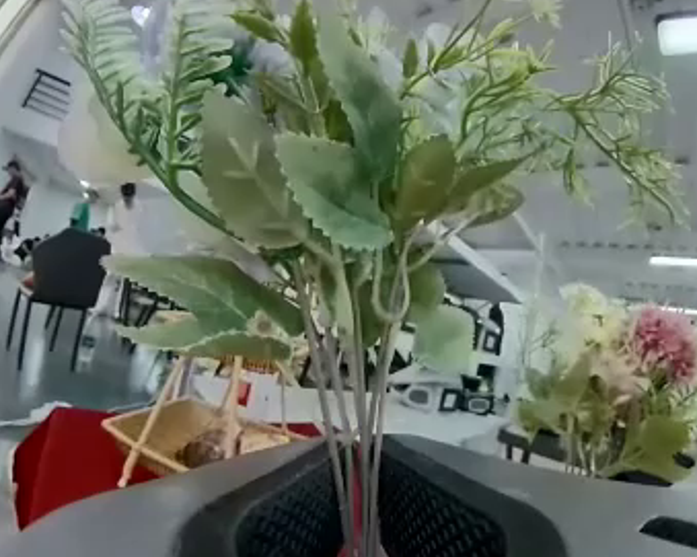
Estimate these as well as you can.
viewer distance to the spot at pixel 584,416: 16.8 centimetres.
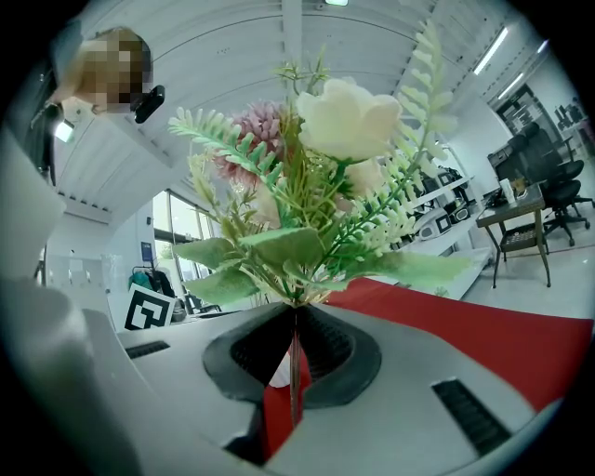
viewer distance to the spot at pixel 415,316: 22.0 centimetres.
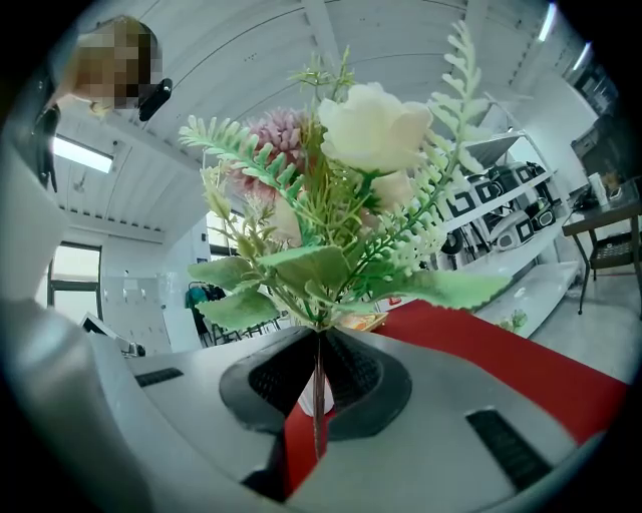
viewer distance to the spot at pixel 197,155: 138.5 centimetres.
